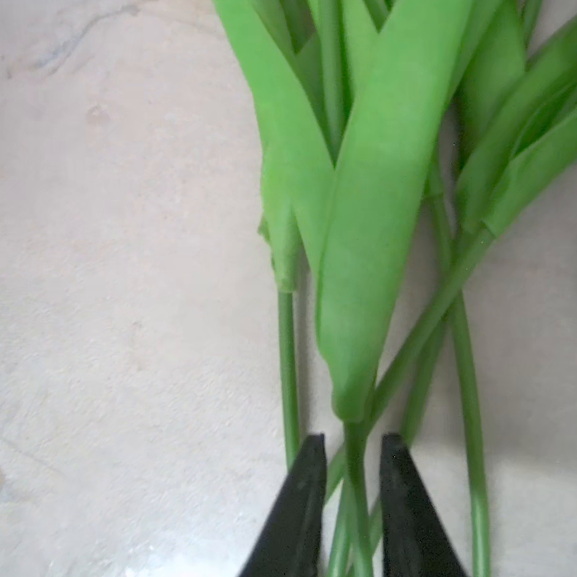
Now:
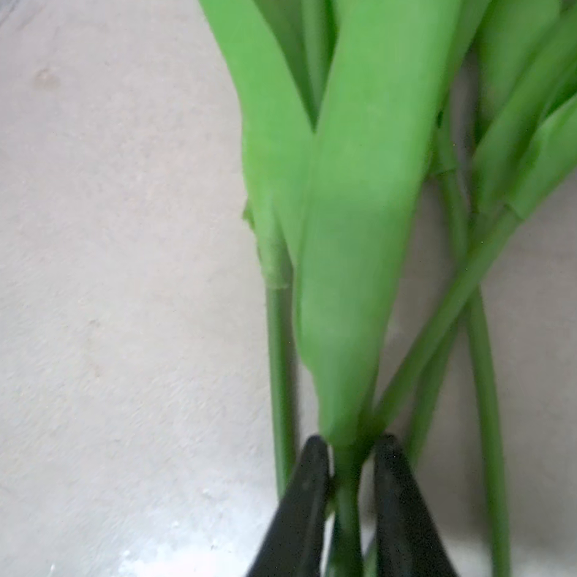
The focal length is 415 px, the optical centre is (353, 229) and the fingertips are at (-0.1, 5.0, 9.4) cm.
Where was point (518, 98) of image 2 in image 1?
[492, 136]
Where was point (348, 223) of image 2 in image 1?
[362, 236]
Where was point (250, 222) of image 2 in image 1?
[266, 237]
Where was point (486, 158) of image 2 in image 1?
[467, 185]
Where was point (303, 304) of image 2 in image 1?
[322, 304]
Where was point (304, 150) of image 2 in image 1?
[326, 178]
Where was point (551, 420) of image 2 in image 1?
[527, 402]
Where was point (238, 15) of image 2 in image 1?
[271, 69]
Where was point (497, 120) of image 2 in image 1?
[475, 153]
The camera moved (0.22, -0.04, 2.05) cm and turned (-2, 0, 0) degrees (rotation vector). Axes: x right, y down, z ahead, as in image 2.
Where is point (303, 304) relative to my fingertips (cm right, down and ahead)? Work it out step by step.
Same point in image 1: (322, 304)
Lens distortion: small
With the camera's turn undone = (322, 304) rotated by (2, 0, 0) degrees = (322, 289)
Parallax in x = 322 - 303 = 19 px
Pixels from centre = 322 - 353 = -31 px
Depth = (focal length * move right - pixels from centre * move ahead) / parallax = (415 * 0.22 - (-31) * 2.05) / 19 = (91.3 - (-63.55)) / 19 = 154.85 / 19 = 8.2 cm
Right of the camera = (x - centre x) * depth / focal length = (303 - 353) * 8.2 / 415 = -1.0 cm
Down from the camera = (y - centre y) * depth / focal length = (304 - 229) * 8.2 / 415 = 1.5 cm
From the fingertips = (right, down, depth) - fingertips = (-1.0, 1.5, 8.2) - (-0.1, 5.0, 9.4) = (-0.9, -3.5, -1.2) cm
Between the fingers? no
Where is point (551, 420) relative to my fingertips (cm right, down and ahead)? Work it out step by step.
Same point in image 1: (527, 402)
Lens distortion: small
With the camera's turn undone = (527, 402) rotated by (2, 0, 0) degrees = (525, 385)
Parallax in y = 385 - 420 = -35 px
Pixels from centre = 385 - 229 = 156 px
Depth = (focal length * move down - pixels from centre * move ahead) / parallax = (415 * (-0.04) - 156 * 2.05) / (-35) = (-16.6 - 319.8) / (-35) = -336.4 / (-35) = 9.6 cm
Right of the camera ~ 4.6 cm
Down from the camera ~ 4.2 cm
From the fingertips = (right, down, depth) - fingertips = (4.6, 4.2, 9.6) - (-0.1, 5.0, 9.4) = (4.7, -0.8, 0.2) cm
Between the fingers? maybe
